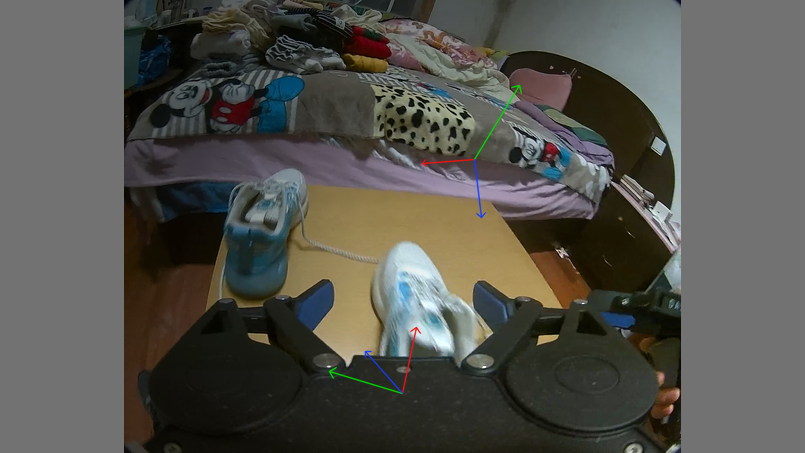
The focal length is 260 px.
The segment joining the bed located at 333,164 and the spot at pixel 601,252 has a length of 1271 mm.
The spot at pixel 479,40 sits 2134 mm from the camera.
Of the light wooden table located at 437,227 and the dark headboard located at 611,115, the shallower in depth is the light wooden table.
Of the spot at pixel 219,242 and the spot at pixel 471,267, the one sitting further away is the spot at pixel 219,242.
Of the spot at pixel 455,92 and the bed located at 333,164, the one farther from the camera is the spot at pixel 455,92.
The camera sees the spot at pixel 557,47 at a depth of 1449 mm.
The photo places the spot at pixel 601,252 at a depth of 1024 mm.
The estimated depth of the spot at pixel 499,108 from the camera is 1046 mm.
